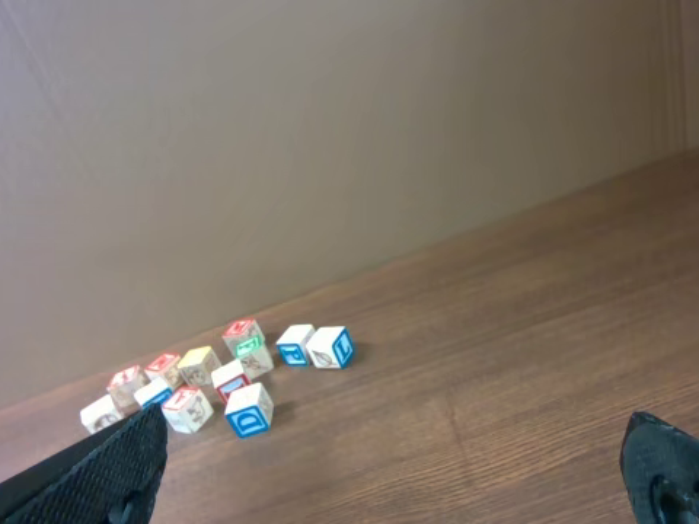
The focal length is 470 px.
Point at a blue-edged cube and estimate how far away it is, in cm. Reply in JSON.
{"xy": [248, 412], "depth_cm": 40.2}
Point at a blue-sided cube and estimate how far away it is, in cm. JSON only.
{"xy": [293, 341], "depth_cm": 47.6}
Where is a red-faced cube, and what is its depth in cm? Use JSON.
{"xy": [229, 377], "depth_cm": 45.0}
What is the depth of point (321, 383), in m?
0.446
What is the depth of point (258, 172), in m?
0.577
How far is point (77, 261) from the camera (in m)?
0.578
